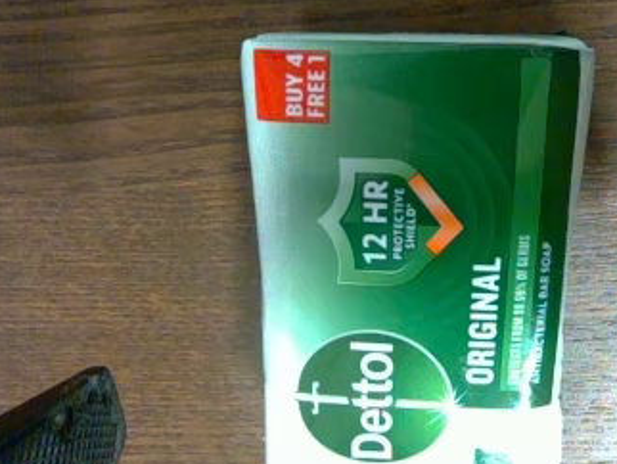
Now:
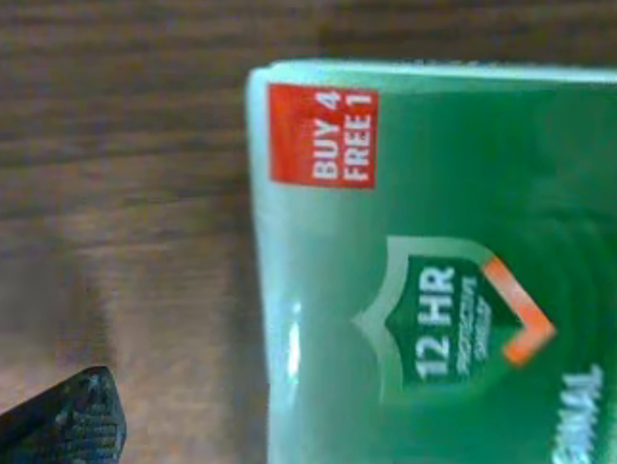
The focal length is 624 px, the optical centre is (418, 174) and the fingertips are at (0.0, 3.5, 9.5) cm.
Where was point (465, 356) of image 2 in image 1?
[398, 247]
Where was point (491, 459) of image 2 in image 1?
[422, 329]
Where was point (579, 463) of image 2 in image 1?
[489, 334]
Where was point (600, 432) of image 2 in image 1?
[503, 310]
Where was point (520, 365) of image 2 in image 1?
[439, 255]
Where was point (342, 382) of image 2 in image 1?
[311, 267]
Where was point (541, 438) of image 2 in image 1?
[459, 314]
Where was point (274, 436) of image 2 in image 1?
[268, 308]
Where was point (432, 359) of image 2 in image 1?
[374, 250]
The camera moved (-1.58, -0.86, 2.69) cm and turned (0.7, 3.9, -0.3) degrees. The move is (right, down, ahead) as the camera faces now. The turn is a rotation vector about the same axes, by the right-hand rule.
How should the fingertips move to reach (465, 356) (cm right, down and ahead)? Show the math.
In image 1: (398, 247)
Lens distortion: small
With the camera's turn undone = (398, 247) rotated by (-0.7, -3.9, 0.3) degrees = (355, 255)
Shift in x = 355 - 465 = -110 px
Pixels from centre = 355 - 418 = -63 px
Depth = (focal length · move right - pixels from centre · move ahead) / shift = (624 · (-1.58) - (-63) · 2.69) / (-110) = (-985.92 - (-169.47)) / (-110) = -816.45 / (-110) = 7.4 cm
Right of the camera = (x - centre x) · depth / focal length = (465 - 418) · 7.4 / 624 = 0.6 cm
Down from the camera = (y - centre y) · depth / focal length = (356 - 174) · 7.4 / 624 = 2.2 cm
Offset = (right, down, depth) - fingertips = (0.6, 2.2, 7.4) - (0.0, 3.5, 9.5) = (0.6, -1.3, -2.1) cm
Between the fingers? no
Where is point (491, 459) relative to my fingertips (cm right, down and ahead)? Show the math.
In image 1: (422, 329)
Lens distortion: small
With the camera's turn undone = (422, 329) rotated by (-0.7, -3.9, 0.3) degrees = (379, 337)
Shift in y = 337 - 459 = -122 px
Pixels from centre = 337 - 174 = 163 px
Depth = (focal length · move down - pixels from centre · move ahead) / shift = (624 · (-0.86) - 163 · 2.69) / (-122) = (-536.64 - 438.47) / (-122) = -975.11 / (-122) = 8.0 cm
Right of the camera = (x - centre x) · depth / focal length = (491 - 418) · 8.0 / 624 = 0.9 cm
Down from the camera = (y - centre y) · depth / focal length = (459 - 174) · 8.0 / 624 = 3.7 cm
Offset = (right, down, depth) - fingertips = (0.9, 3.7, 8.0) - (0.0, 3.5, 9.5) = (0.9, 0.2, -1.5) cm
Between the fingers? yes
